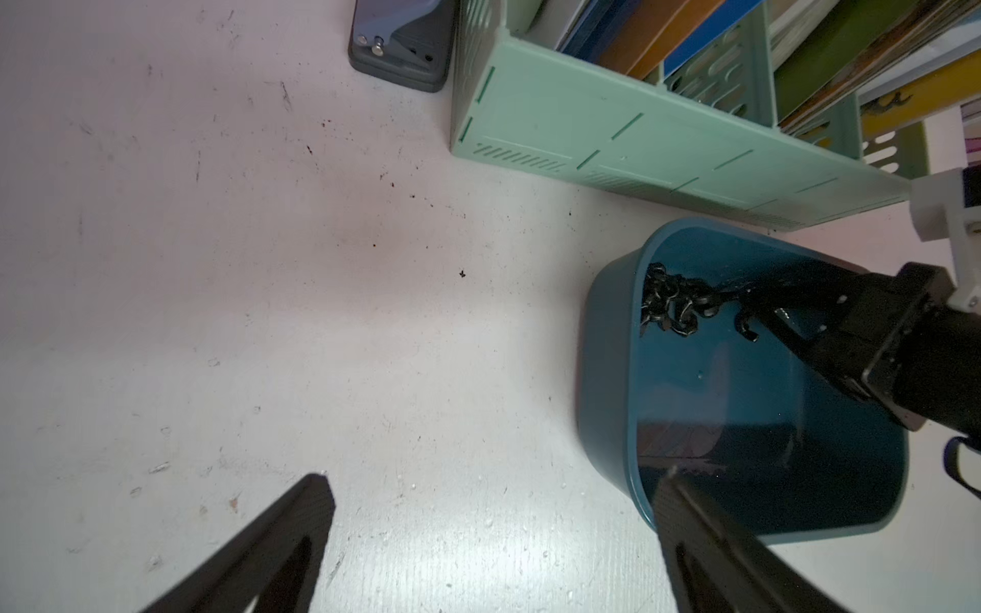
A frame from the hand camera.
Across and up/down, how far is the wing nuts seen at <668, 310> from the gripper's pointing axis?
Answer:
13.1 cm right, then 3.2 cm down
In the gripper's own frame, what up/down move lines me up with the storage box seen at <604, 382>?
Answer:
3.4 cm down
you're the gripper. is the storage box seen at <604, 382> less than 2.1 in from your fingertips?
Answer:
no
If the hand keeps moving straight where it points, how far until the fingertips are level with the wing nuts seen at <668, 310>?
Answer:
~16.1 cm
